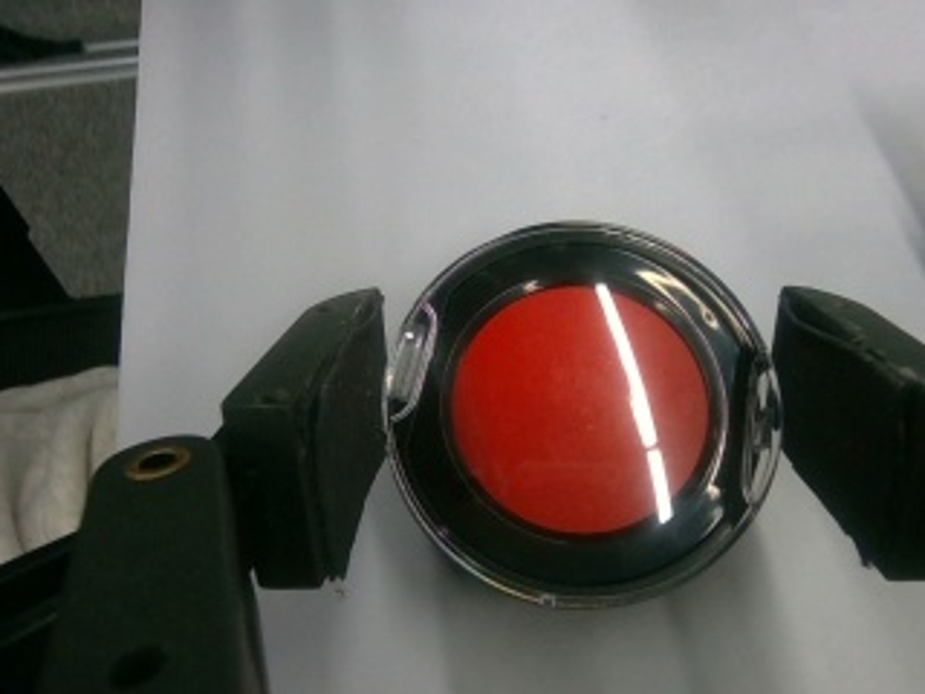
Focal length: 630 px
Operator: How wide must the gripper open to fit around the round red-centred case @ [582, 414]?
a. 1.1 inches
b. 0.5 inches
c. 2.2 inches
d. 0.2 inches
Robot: c
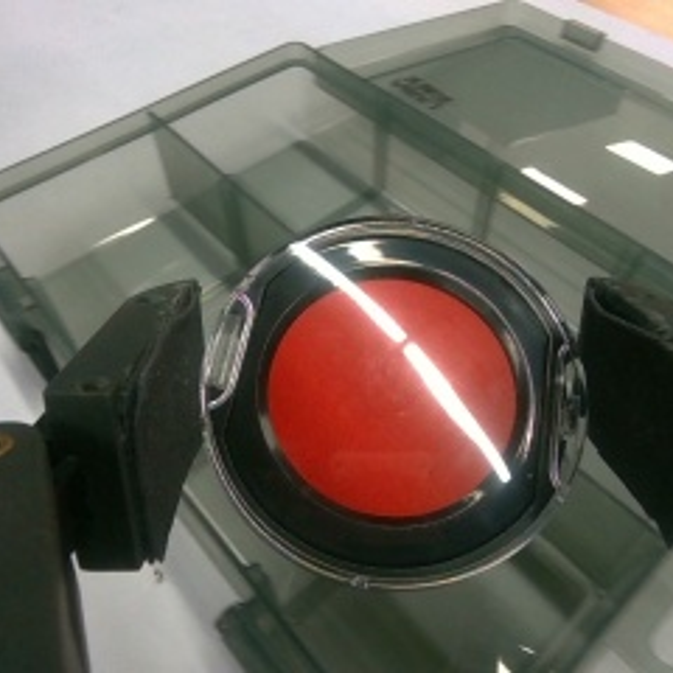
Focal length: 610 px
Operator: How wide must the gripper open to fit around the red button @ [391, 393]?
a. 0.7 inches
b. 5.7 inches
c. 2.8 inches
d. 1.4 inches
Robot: d
